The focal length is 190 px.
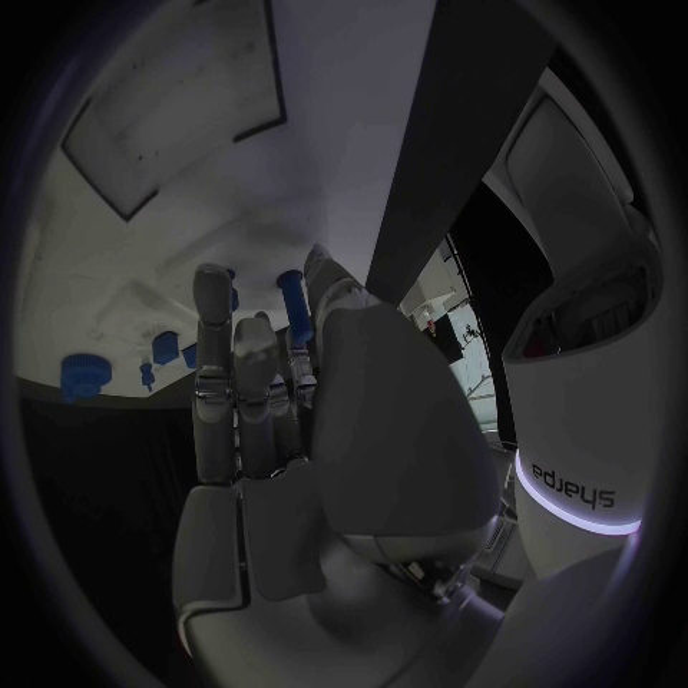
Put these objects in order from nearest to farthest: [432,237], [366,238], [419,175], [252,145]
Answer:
[252,145] → [419,175] → [366,238] → [432,237]

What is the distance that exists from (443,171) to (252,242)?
0.480 feet

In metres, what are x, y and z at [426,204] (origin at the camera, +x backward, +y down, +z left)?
(-0.144, -0.100, -0.078)

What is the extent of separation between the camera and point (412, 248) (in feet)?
0.68

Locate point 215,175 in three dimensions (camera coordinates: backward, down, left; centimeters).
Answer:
(-6.2, -6.0, 5.5)

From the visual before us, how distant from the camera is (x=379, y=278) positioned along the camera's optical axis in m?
0.24

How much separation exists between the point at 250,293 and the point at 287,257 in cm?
4.1

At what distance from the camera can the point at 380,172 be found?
0.10 meters

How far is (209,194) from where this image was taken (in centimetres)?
6.8

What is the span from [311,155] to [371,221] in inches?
2.96

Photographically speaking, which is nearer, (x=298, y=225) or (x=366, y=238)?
(x=298, y=225)

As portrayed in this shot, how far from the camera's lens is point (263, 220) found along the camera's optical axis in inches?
3.63

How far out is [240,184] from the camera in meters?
0.07

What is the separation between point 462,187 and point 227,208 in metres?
0.19

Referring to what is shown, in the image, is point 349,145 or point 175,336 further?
point 175,336

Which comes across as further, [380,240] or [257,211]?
[380,240]

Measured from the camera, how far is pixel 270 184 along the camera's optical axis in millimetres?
80

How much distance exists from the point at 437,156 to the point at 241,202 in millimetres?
131

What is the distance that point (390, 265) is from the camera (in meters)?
0.22

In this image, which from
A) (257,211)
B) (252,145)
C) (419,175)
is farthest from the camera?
(419,175)

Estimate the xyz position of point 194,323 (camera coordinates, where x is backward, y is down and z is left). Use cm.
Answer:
(-13.8, -1.4, 12.5)

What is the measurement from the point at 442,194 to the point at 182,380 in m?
0.39

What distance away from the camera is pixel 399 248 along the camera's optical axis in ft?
0.64
